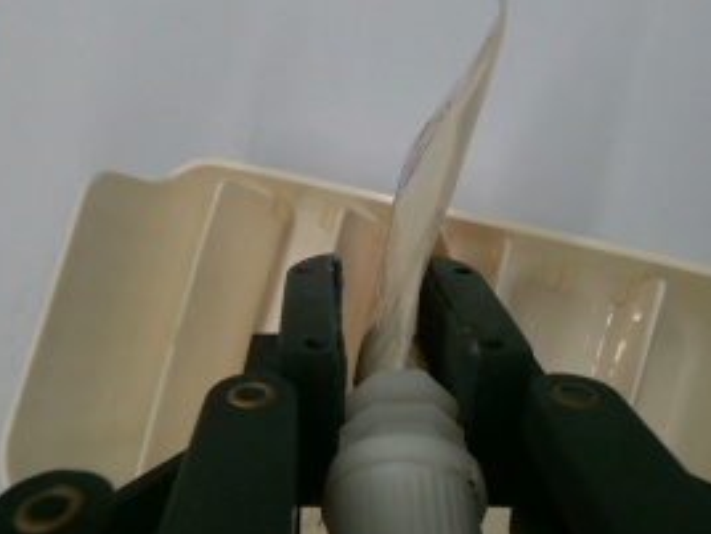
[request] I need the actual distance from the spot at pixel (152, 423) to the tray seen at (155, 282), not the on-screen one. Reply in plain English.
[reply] Approximately 5.8 centimetres.
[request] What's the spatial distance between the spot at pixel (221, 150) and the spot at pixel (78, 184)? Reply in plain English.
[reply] About 8.7 centimetres apart.
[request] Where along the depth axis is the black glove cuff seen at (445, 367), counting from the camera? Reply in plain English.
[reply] I don't see the black glove cuff anywhere in the frame.
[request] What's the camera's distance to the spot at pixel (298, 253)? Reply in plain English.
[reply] Around 26.6 centimetres.
